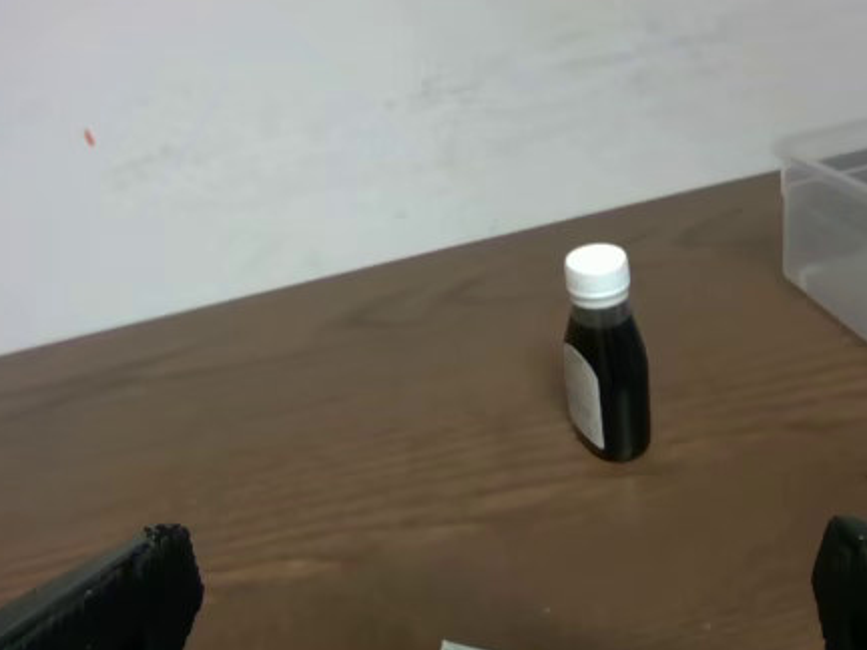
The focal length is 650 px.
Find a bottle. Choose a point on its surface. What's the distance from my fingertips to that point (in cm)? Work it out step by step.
Where the fingertips would meet: pixel (484, 554), depth ≈ 9.5 cm
Bottle: pixel (609, 386), depth ≈ 31.9 cm
Forward = object depth - fingertip depth = 31.9 - 9.5 = 22.4 cm
Right of the fingertips ≈ 5.9 cm
Down from the fingertips ≈ -0.3 cm
Total distance = √(forward² + right² + down²) = √(22.4² + 5.9² + (-0.3)²) = 23.2 cm
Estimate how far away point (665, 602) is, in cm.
27.1
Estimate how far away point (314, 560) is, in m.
0.323
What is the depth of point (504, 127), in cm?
57.8
